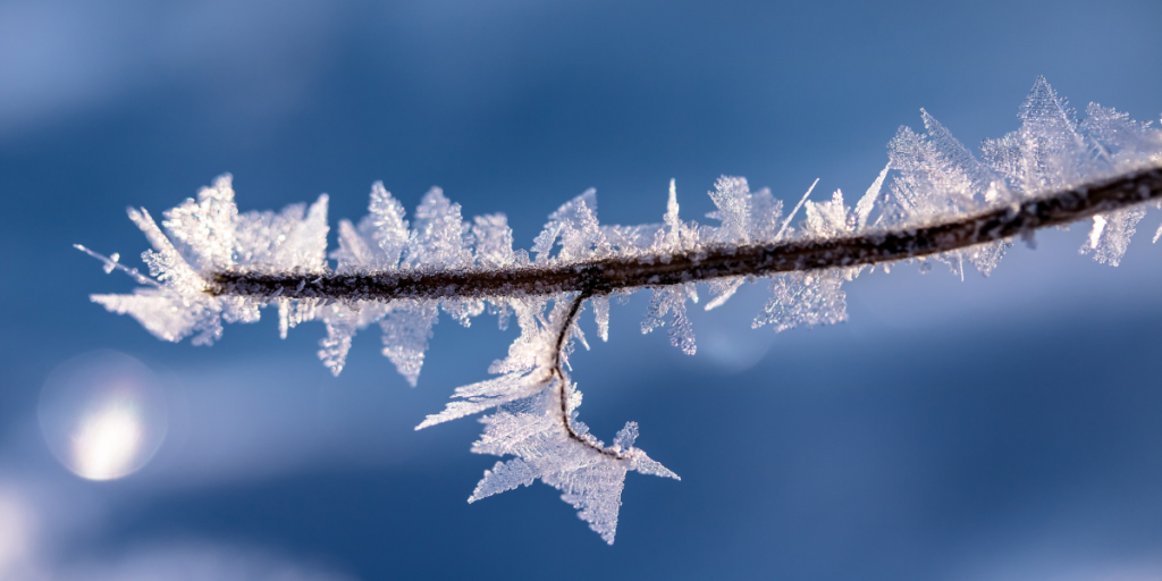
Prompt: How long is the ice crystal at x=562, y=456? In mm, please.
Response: Looks like 15 mm.

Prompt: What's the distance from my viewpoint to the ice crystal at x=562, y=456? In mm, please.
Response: Its depth is about 46 mm.

